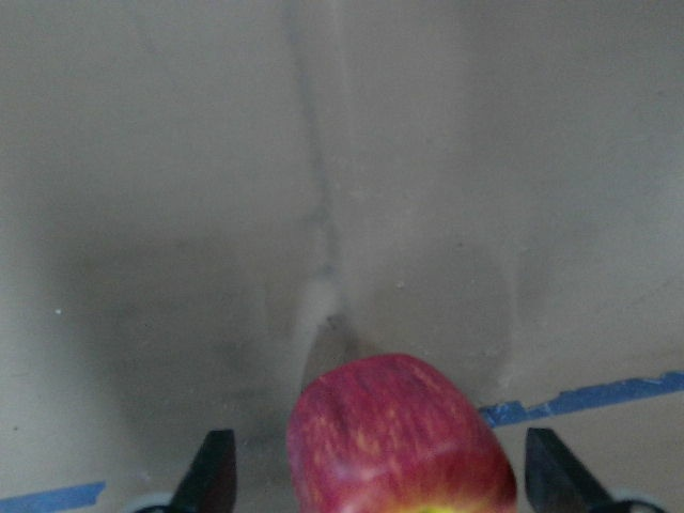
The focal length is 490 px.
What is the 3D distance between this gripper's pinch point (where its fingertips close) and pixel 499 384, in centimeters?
5.9

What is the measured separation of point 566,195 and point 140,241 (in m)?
0.15

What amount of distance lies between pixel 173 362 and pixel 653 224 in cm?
18.4

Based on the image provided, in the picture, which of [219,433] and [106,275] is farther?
[106,275]

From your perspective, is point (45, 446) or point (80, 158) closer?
point (80, 158)

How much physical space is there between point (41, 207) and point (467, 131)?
0.479ft

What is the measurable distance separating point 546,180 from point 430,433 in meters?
0.10

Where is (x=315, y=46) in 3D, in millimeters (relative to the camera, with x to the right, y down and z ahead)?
(-10, -67, 158)

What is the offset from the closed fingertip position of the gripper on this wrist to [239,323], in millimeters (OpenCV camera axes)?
(-51, -34, 20)

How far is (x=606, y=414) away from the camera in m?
0.20

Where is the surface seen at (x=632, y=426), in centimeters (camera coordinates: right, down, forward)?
(11.7, 7.0, 20.2)

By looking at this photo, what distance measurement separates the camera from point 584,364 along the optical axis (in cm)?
19.3

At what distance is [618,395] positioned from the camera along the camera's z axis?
0.20 meters

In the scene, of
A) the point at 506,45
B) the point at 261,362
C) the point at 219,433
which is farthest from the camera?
the point at 261,362

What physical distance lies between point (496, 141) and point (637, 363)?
4.20 inches

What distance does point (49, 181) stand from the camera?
16.4cm

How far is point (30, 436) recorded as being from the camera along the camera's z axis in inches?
7.31

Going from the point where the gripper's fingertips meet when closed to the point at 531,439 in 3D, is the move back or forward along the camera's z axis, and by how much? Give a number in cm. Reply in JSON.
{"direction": "back", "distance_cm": 1.9}

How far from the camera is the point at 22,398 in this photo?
18.2 centimetres

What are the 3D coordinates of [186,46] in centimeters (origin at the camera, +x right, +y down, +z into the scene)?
(-5.1, -6.6, 15.6)

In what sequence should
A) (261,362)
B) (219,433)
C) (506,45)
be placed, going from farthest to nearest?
(261,362)
(506,45)
(219,433)

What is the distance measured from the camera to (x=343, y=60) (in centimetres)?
16.0

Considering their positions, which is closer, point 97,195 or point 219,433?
point 219,433

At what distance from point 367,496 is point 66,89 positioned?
15.2 cm

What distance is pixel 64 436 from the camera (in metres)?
0.19

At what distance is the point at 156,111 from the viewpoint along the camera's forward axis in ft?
0.53

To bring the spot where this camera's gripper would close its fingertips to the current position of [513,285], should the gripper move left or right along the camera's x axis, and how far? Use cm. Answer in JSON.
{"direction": "right", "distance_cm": 5.0}
